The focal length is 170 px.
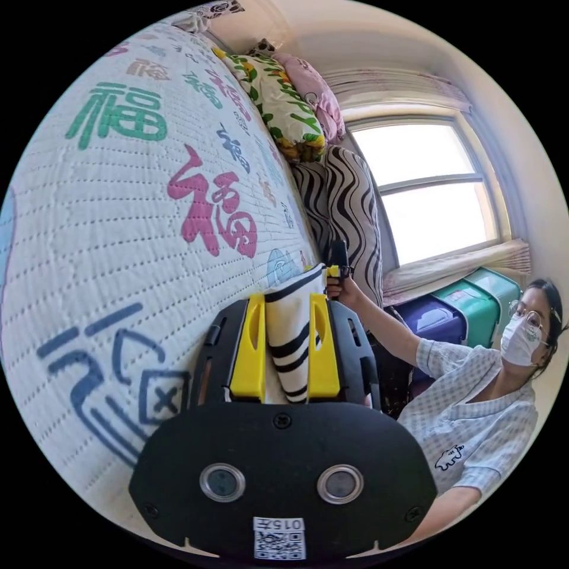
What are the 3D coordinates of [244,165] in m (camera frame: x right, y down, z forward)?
(-0.068, -0.201, 0.217)

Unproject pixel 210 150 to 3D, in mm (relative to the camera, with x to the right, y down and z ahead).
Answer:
(-88, -161, 138)

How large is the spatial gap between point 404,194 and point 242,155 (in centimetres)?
156.4

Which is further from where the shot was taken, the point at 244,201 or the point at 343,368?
the point at 244,201

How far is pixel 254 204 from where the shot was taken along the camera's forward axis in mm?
220

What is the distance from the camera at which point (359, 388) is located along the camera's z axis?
0.06 meters

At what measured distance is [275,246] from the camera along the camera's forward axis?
0.850ft

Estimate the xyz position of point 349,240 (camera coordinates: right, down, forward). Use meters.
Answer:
(0.267, -0.215, 0.667)

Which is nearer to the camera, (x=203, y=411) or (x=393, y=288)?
(x=203, y=411)

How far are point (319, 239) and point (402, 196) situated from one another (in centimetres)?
104.1

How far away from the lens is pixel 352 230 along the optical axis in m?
0.67

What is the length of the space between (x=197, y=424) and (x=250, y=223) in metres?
0.20

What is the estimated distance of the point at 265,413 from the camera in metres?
0.05

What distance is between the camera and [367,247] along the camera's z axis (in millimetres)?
684

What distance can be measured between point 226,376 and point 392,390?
3.188ft

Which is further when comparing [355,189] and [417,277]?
[417,277]

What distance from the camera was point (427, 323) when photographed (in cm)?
70.5

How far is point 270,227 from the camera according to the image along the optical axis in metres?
0.26

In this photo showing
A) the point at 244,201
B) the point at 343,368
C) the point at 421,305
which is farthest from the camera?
the point at 421,305

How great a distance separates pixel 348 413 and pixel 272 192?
378mm

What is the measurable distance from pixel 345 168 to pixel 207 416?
95.0cm

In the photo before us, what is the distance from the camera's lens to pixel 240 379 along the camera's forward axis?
66 millimetres

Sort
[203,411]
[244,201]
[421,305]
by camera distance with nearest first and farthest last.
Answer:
[203,411] < [244,201] < [421,305]
